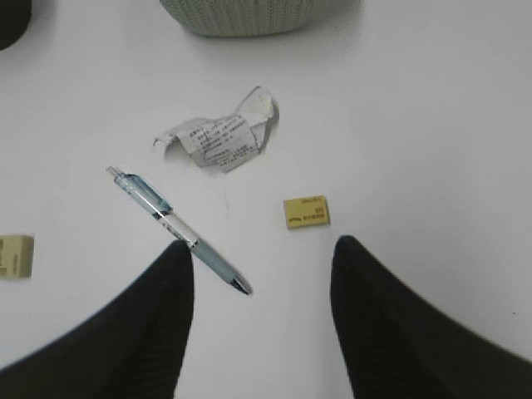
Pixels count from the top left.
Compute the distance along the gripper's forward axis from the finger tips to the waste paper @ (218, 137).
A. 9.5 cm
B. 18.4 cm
B
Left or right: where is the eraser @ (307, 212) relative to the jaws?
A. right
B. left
A
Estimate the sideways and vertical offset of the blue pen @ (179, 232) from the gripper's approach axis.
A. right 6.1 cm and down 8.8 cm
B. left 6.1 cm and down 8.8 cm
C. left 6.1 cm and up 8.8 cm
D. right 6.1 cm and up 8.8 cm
B
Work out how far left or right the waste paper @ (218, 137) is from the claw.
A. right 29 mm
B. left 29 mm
B
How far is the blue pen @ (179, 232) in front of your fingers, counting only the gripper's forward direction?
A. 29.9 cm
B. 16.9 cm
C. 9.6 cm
B
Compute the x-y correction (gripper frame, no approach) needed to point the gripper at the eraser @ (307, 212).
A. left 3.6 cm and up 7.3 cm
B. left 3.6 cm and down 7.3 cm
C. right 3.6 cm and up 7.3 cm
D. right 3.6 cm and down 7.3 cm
D
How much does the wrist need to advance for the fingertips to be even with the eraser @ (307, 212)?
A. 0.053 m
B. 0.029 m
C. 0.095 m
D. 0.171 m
D
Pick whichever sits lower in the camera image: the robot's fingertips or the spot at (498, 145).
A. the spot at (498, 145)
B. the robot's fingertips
B
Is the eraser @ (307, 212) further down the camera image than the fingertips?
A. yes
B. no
B
